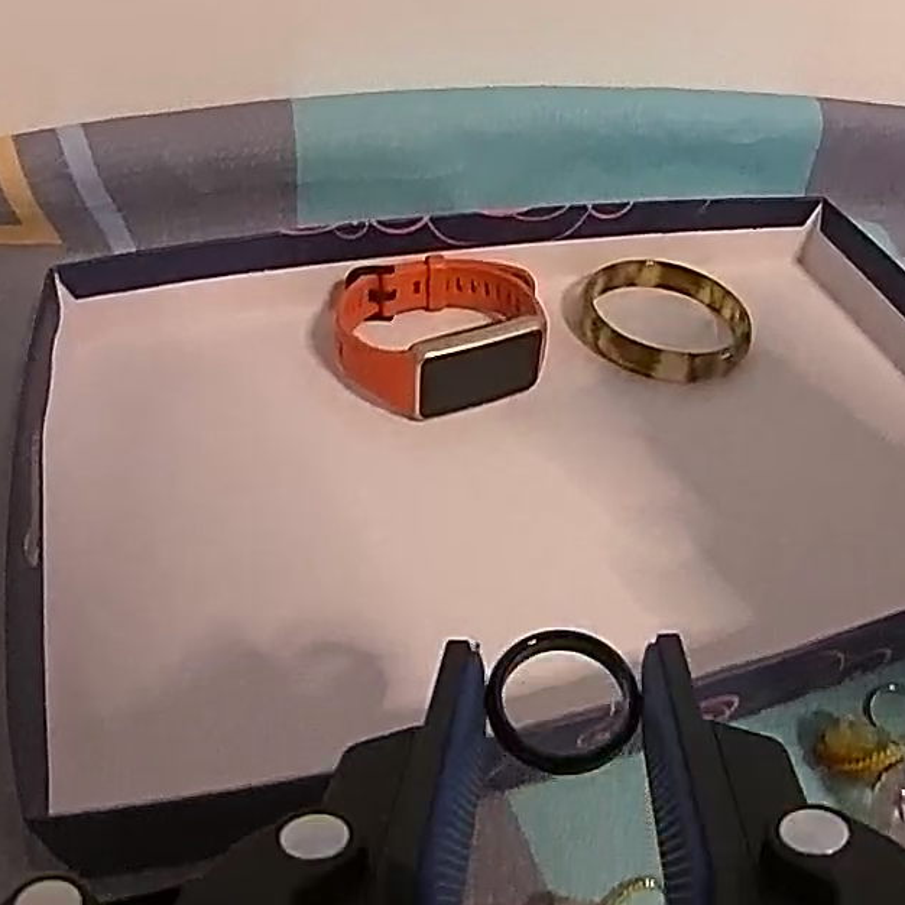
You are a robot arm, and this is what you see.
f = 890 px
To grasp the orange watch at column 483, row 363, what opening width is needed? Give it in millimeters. 63
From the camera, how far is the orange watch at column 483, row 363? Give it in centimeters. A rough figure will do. 26
